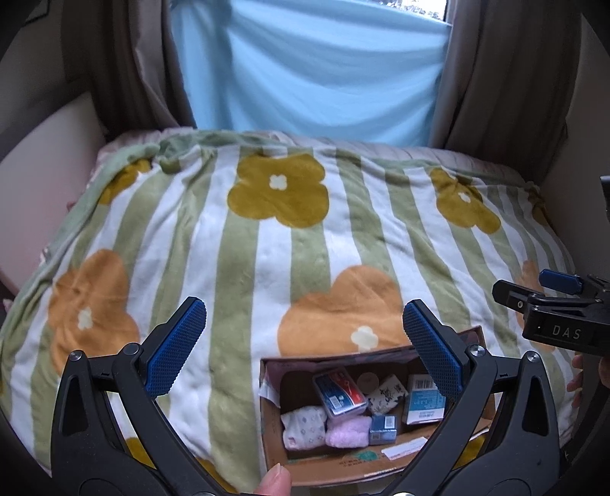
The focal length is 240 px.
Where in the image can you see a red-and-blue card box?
(337, 393)

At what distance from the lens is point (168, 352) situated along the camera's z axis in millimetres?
71

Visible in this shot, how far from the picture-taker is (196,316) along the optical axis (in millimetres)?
99

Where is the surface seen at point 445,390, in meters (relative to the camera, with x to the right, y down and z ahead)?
(0.054, 0.054, 0.064)

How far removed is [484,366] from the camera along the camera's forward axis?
5.5cm

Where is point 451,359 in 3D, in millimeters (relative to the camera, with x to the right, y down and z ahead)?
(54, 40, 65)

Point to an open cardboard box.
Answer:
(331, 467)

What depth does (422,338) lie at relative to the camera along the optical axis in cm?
8.8

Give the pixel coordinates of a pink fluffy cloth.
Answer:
(349, 435)

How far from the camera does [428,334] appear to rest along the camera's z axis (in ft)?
0.271

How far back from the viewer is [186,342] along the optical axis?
87 millimetres

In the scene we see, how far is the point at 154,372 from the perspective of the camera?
61 mm

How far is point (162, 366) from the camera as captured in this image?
6.6 cm
